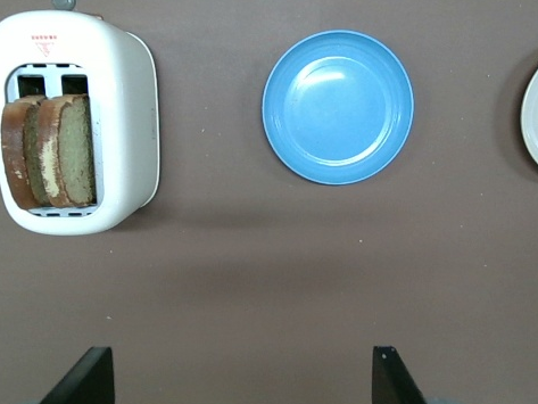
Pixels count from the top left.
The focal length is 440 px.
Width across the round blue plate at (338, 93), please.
~0.197 metres
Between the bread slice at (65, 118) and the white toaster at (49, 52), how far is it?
~0.076 metres
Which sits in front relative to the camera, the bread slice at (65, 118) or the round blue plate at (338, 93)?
the bread slice
